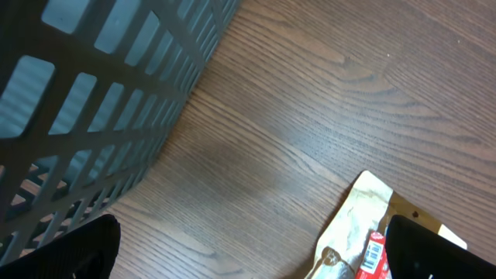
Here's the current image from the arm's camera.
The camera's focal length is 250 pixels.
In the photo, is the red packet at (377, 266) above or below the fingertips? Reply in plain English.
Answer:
In the photo, the red packet at (377, 266) is below the fingertips.
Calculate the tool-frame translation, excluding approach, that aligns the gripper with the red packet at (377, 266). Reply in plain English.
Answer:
Roughly 0.144 m right and 0.177 m down.
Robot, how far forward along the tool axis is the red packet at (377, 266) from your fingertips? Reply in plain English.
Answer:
About 0.117 m along the axis.
